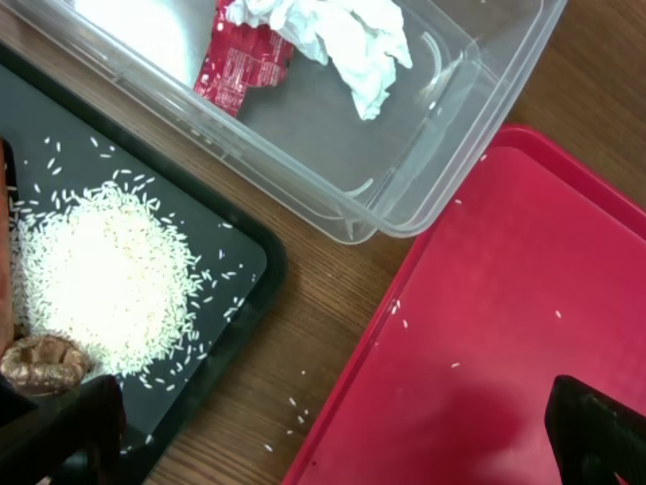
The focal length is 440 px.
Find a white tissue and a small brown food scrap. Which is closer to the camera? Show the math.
White tissue: pixel (347, 31), depth ≈ 29.1 cm
Small brown food scrap: pixel (43, 364), depth ≈ 25.4 cm
Compare the depths: 25.4 < 29.1
Answer: small brown food scrap
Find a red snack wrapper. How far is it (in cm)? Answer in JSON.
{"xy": [249, 54], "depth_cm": 28.4}
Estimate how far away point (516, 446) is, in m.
0.349
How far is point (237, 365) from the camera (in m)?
0.306
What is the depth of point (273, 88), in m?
0.306
